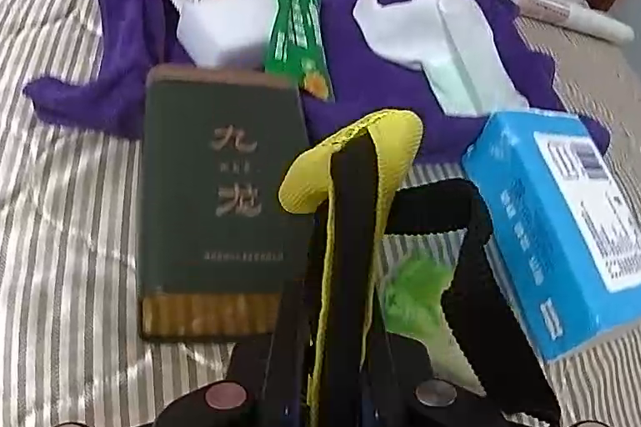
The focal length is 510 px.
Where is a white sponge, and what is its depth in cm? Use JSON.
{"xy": [221, 27], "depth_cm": 31.1}
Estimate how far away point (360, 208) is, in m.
0.101
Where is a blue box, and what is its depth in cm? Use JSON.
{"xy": [568, 236], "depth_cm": 26.9}
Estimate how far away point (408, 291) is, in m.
0.255
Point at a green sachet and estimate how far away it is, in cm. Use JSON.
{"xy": [296, 27], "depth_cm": 33.0}
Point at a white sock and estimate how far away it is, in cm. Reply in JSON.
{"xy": [433, 37], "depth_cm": 38.8}
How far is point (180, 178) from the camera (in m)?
0.207
